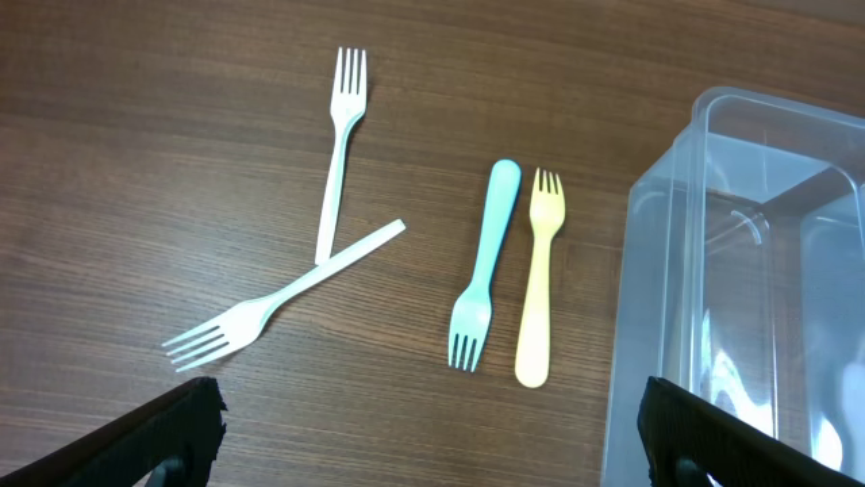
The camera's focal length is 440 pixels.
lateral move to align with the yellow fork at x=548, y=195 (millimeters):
85 right
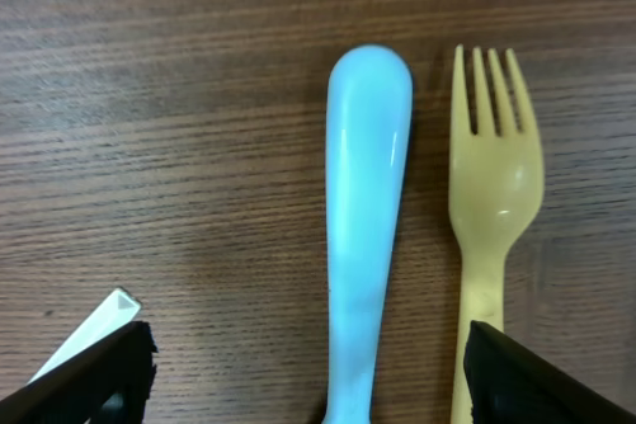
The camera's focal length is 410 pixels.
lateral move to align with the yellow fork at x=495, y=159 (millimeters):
51 right
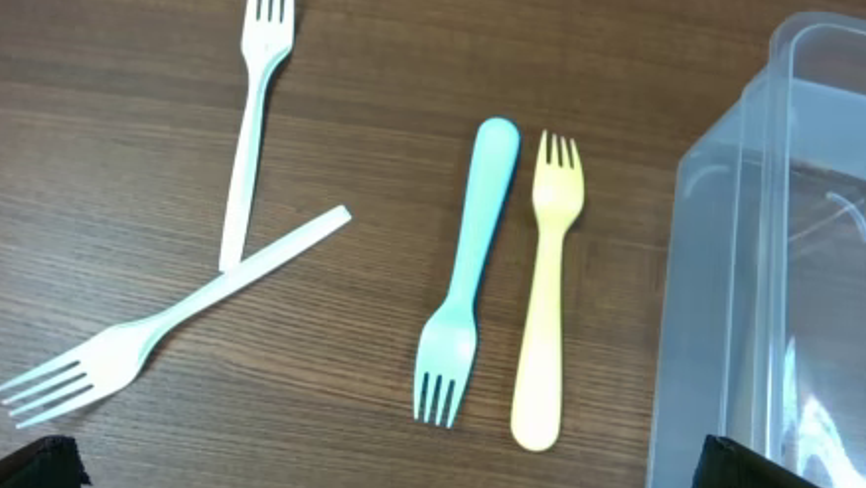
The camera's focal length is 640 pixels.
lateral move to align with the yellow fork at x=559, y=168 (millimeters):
85 right
